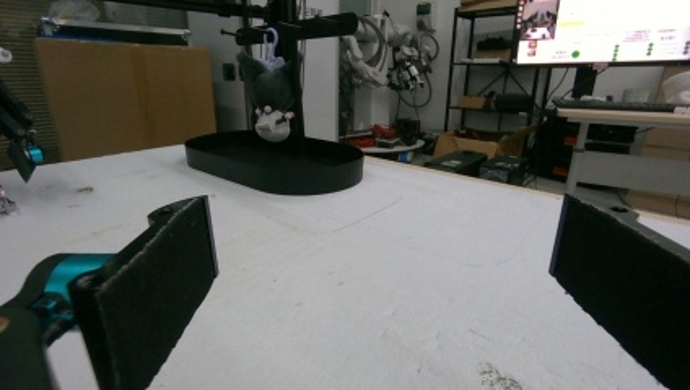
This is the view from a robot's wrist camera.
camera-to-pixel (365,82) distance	294.8 cm
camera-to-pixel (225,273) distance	24.5 cm
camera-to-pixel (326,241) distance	29.3 cm
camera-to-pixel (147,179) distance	45.3 cm
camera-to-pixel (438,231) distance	31.1 cm
